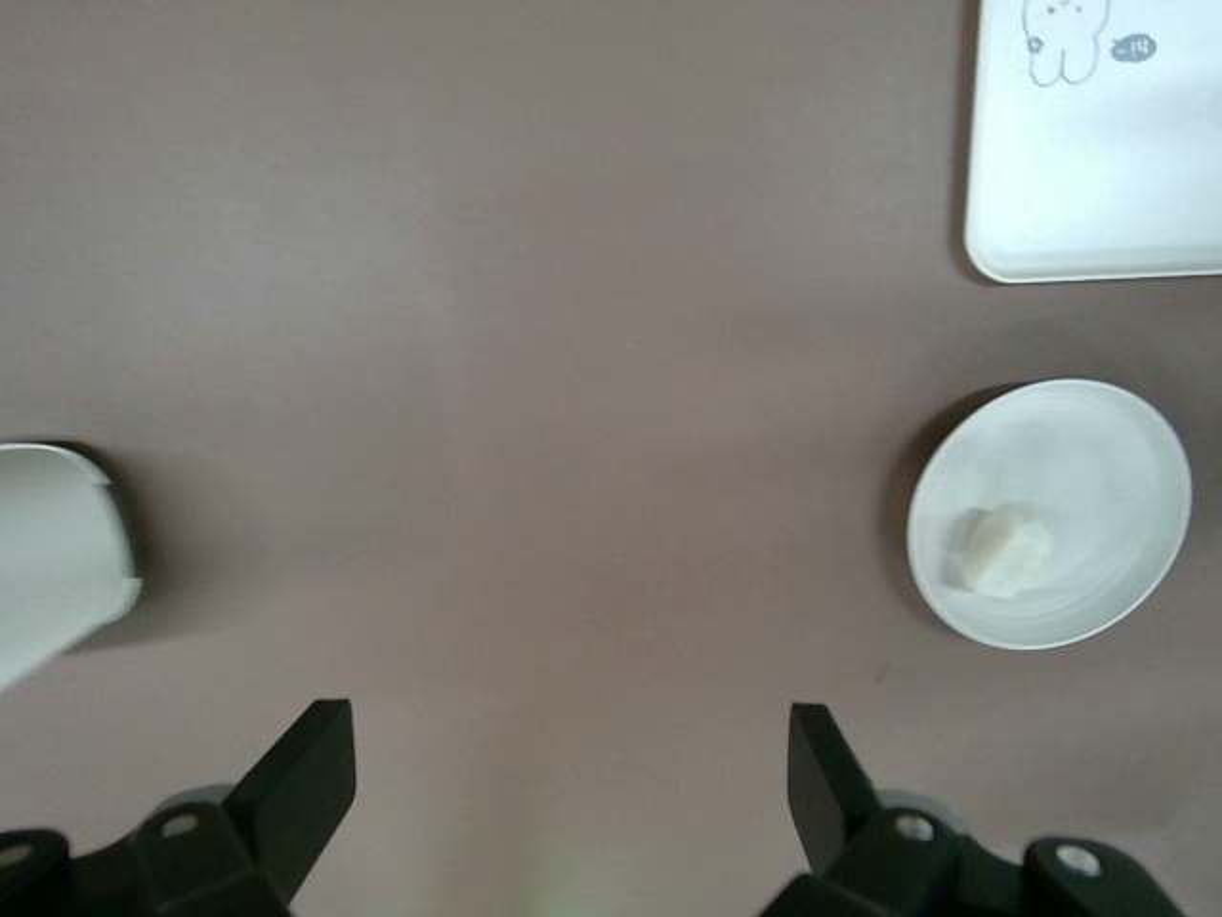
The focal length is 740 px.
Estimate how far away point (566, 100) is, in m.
0.459
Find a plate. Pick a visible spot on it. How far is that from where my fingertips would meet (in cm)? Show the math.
Where the fingertips would meet: at (570, 746), depth ≈ 16.4 cm
Plate: at (1075, 449), depth ≈ 51.9 cm
Forward = object depth − fingertip depth = 51.9 − 16.4 = 35.5 cm
Right of the fingertips ≈ 33.5 cm
Down from the fingertips ≈ -7.4 cm
Distance = √(forward² + right² + down²) = √(35.5² + 33.5² + (-7.4)²) = 49.4 cm
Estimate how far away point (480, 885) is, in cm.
60.3
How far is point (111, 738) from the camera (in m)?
0.562
